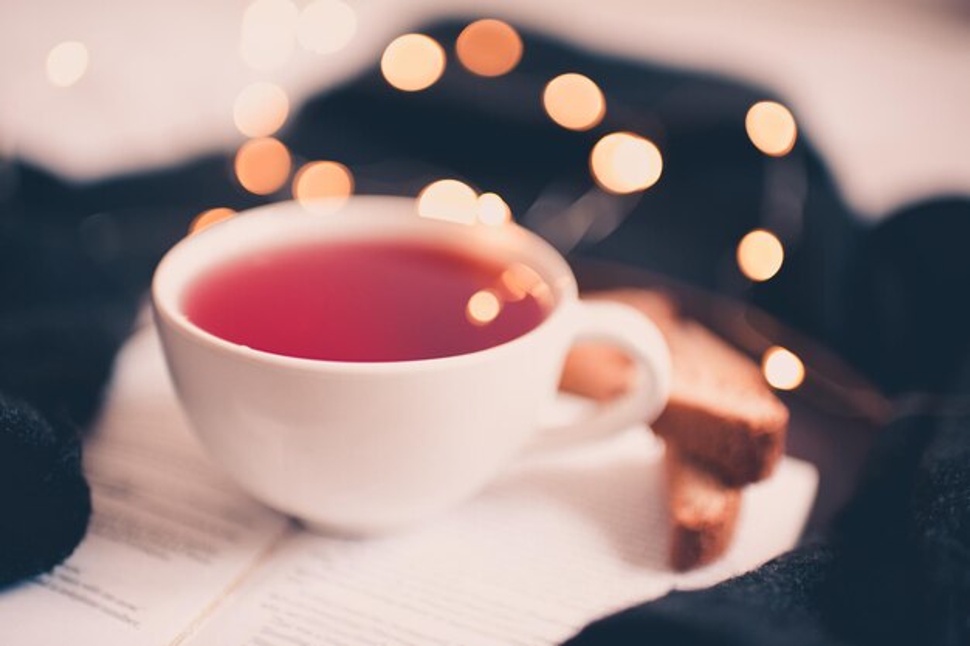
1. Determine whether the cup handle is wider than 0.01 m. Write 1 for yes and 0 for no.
1
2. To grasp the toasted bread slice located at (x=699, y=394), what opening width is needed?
0.030 m
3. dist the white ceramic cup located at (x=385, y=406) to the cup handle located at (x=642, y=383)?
0.073 m
